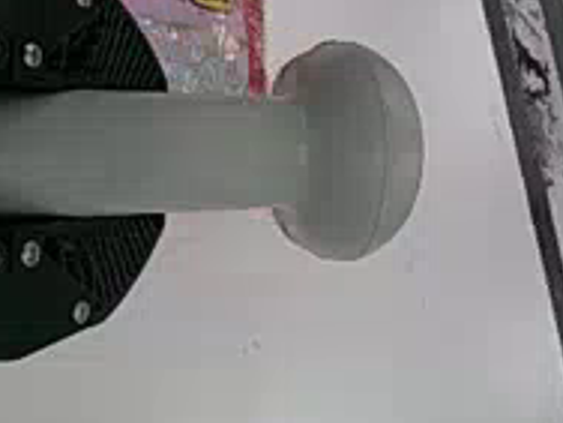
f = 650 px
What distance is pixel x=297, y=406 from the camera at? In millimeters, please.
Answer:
~390 millimeters.
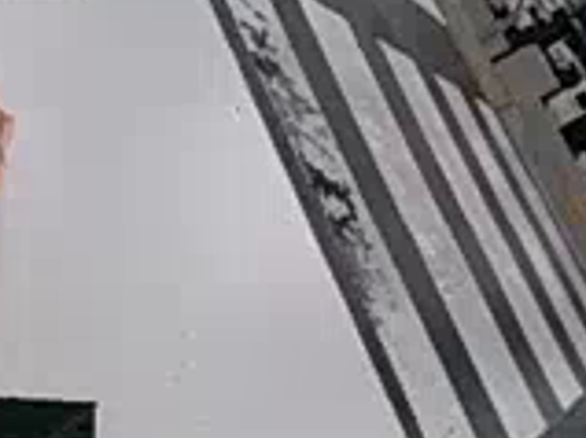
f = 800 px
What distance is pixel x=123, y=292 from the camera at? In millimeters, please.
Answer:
~467 millimeters.
